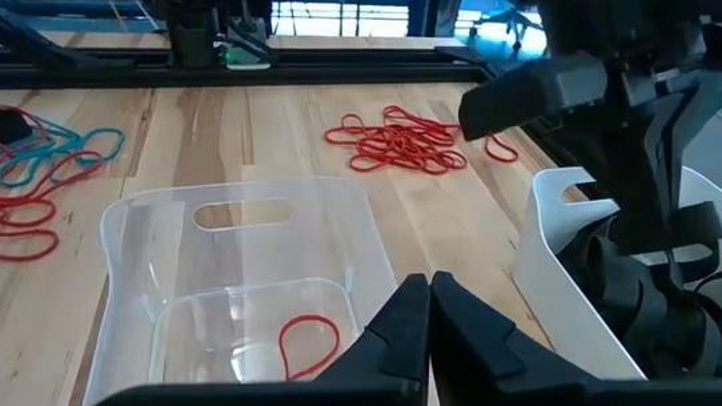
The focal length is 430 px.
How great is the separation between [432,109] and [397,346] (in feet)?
1.603

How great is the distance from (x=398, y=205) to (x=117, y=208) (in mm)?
214

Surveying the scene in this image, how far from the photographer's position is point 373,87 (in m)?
0.567

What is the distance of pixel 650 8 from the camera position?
0.176m

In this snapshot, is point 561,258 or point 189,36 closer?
point 561,258

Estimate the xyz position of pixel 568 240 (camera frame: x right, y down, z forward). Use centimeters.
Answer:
(15.6, 2.8, 31.3)

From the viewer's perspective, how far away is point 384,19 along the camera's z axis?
10.485ft

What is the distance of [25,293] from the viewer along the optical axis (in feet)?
0.932

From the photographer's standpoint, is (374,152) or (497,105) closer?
(497,105)

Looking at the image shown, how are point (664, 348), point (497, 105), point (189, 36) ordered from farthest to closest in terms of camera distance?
point (189, 36) > point (664, 348) > point (497, 105)

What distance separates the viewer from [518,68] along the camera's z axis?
0.158 metres

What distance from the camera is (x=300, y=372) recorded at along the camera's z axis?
249mm

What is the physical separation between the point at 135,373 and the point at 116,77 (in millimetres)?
385

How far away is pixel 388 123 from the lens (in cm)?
48.9

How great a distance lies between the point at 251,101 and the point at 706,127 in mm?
3168

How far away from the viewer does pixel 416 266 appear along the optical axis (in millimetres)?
320

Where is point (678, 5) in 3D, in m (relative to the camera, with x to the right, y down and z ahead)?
(0.130, -0.081, 0.169)

